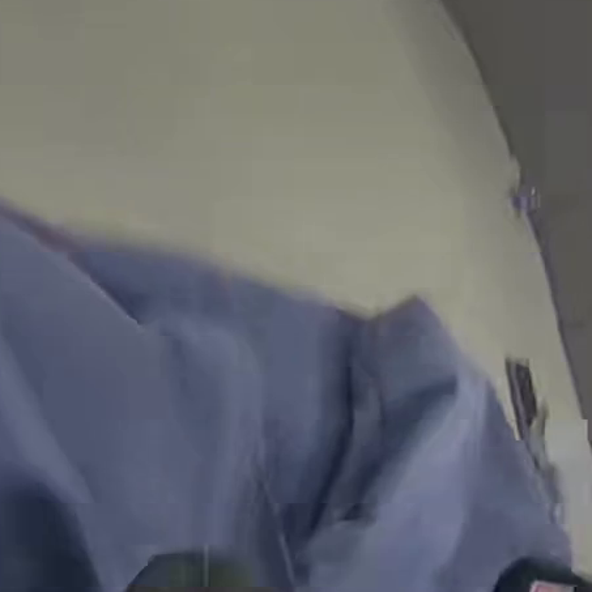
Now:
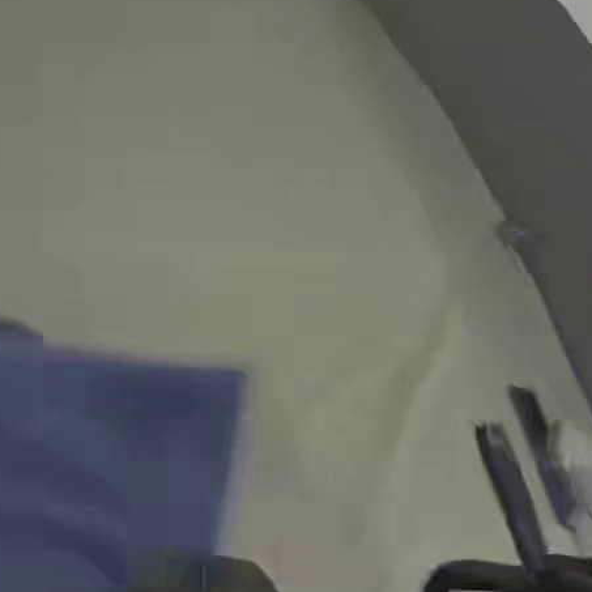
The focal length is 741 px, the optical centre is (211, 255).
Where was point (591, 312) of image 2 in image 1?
out of view
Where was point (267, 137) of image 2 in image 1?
[301, 28]
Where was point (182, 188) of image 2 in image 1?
[206, 52]
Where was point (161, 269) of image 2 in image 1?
[172, 138]
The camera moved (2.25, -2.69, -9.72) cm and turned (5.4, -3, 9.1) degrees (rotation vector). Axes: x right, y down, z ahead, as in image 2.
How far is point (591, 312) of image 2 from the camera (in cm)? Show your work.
In image 1: out of view, so can't triangulate
Depth ≈ 98.0 cm
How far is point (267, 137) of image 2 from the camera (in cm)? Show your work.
In image 1: (301, 28)
Lens distortion: too large to triangulate
Depth ≈ 64.3 cm
